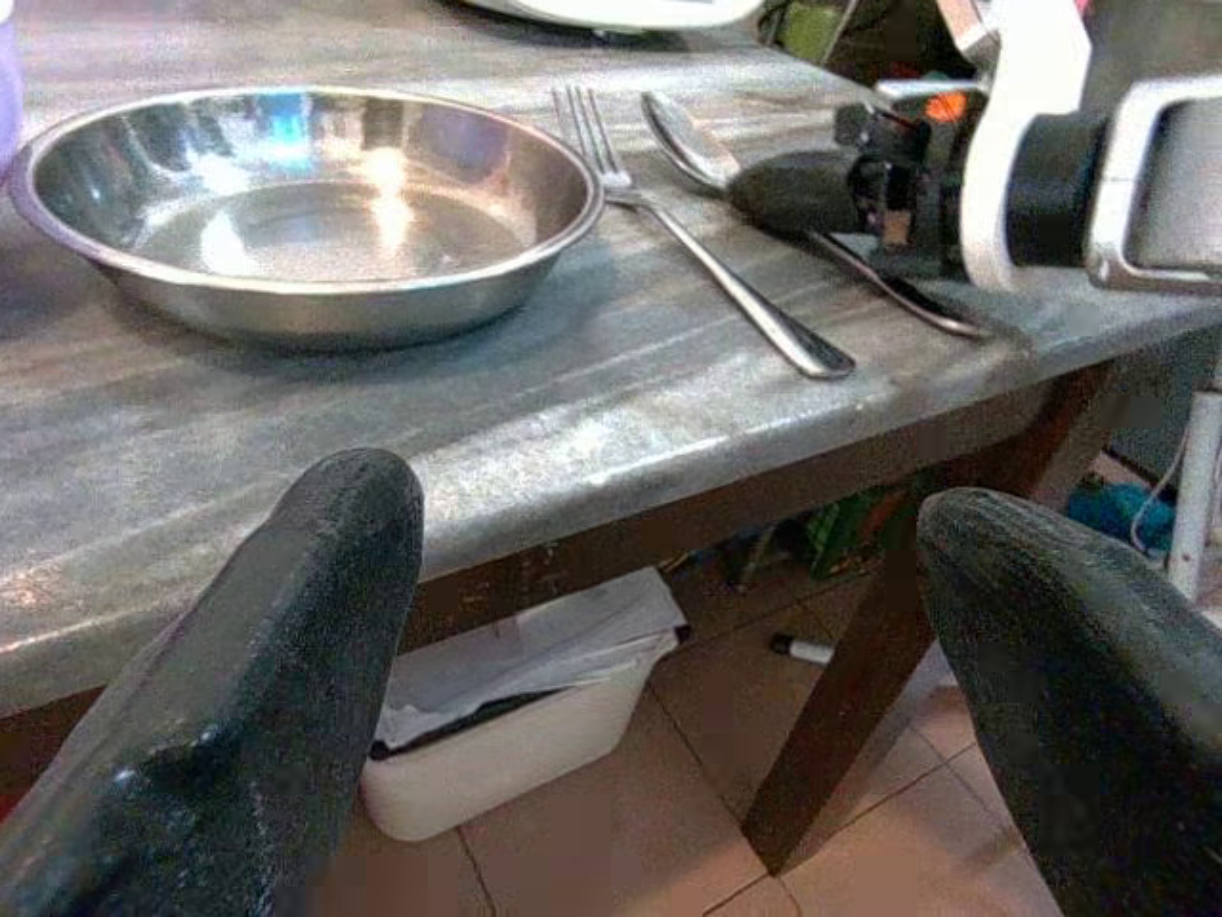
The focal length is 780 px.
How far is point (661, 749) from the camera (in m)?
0.925
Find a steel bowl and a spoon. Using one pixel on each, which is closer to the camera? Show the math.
Steel bowl: at (308, 218), depth ~ 25.2 cm
Spoon: at (694, 151), depth ~ 34.3 cm
Compare the depths: 25.2 < 34.3
Answer: steel bowl
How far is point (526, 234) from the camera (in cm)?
25.7
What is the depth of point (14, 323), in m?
0.199
